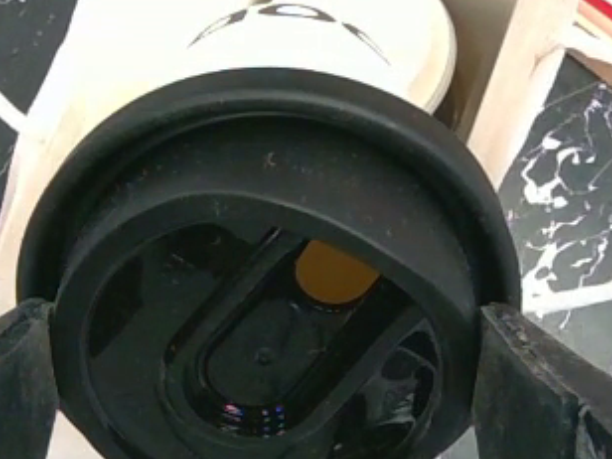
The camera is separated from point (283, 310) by 5.6 in.
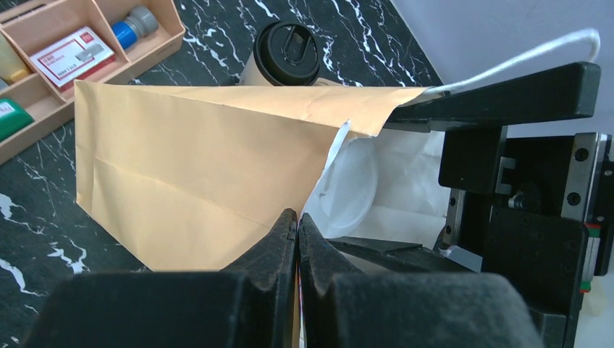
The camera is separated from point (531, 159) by 6.7 in.
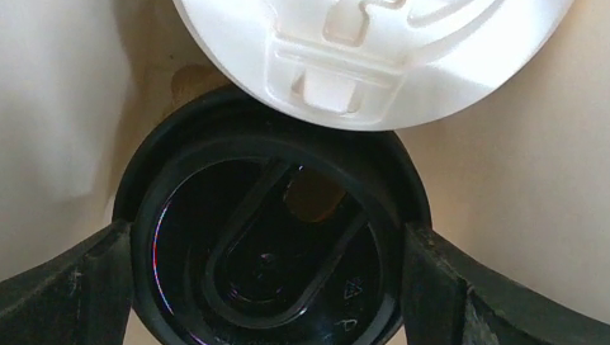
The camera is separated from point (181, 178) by 5.0 in.
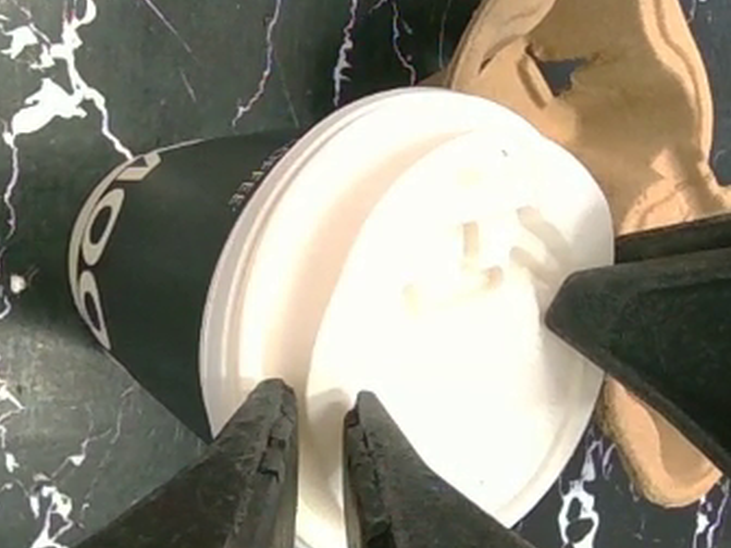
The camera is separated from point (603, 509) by 15.8 in.
